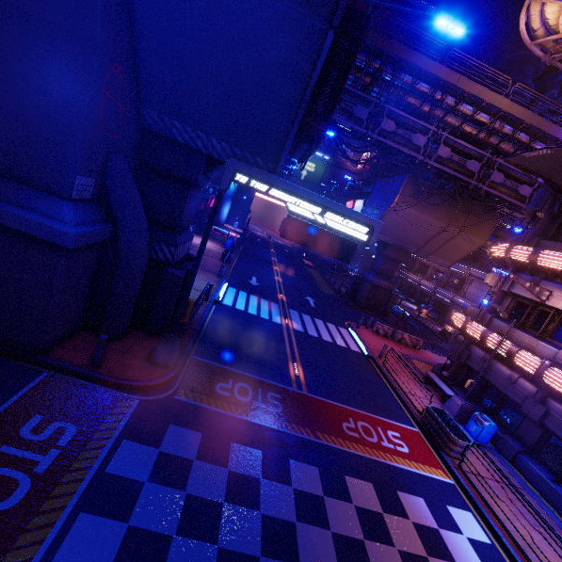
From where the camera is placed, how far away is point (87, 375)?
341 inches

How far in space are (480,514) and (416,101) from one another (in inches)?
988

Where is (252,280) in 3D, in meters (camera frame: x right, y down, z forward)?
(-2.54, -0.05, 26.85)

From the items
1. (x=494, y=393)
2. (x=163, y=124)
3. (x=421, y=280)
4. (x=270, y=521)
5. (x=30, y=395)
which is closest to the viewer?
(x=270, y=521)

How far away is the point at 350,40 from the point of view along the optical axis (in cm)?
969

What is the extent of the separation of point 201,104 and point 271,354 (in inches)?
424

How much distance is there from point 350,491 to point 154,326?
8.85 meters

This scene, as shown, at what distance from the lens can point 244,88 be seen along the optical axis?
8.67 metres

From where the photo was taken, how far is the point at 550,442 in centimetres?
1305

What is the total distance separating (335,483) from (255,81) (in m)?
11.7

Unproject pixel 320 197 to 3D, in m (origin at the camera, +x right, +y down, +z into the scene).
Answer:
(1.23, -2.62, 9.51)

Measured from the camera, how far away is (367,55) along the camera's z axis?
20.7 m

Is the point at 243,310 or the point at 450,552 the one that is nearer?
the point at 450,552

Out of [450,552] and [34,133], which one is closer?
[34,133]

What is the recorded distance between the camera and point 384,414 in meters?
13.6

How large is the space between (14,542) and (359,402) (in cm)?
1201

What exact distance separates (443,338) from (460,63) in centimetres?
6746

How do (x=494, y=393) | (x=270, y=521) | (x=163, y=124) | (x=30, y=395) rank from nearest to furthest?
(x=270, y=521) → (x=30, y=395) → (x=163, y=124) → (x=494, y=393)

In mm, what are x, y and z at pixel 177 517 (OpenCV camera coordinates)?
(-2169, 4949, 6204)

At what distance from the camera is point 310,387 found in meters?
13.3

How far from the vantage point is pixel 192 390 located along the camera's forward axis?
10068mm

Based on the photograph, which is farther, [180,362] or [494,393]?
[494,393]

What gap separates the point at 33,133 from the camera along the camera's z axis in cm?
754
